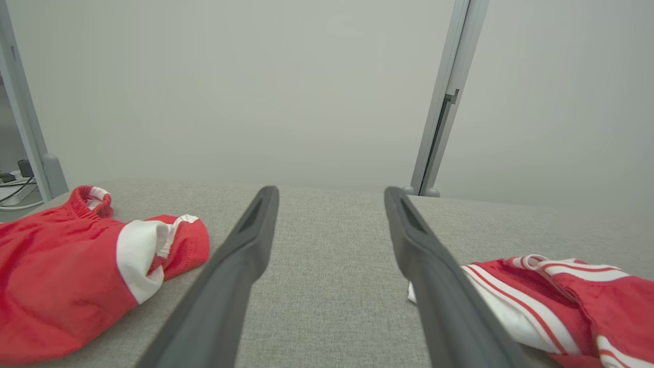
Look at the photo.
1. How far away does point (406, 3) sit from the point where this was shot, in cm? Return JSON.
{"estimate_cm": 55.2}
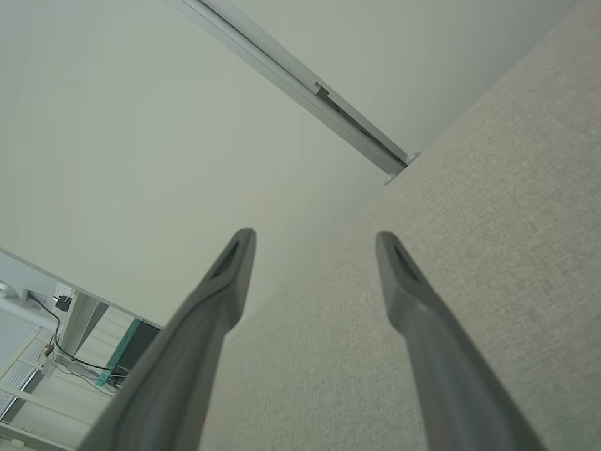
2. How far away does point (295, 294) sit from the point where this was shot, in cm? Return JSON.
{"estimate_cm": 44.7}
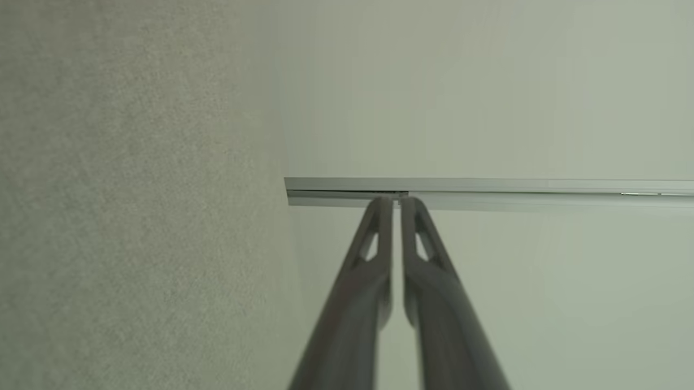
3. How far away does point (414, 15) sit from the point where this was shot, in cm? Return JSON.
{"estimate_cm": 60.2}
